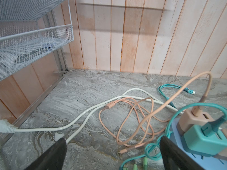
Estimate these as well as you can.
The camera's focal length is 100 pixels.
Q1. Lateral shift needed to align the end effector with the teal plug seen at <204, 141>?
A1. To be in line with the teal plug seen at <204, 141>, the fingertips should slide 136 mm to the right.

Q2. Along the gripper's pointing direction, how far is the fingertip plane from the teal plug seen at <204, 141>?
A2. Counting only the direction the gripper points, the teal plug seen at <204, 141> is ahead of the jaw tips by 28 mm.

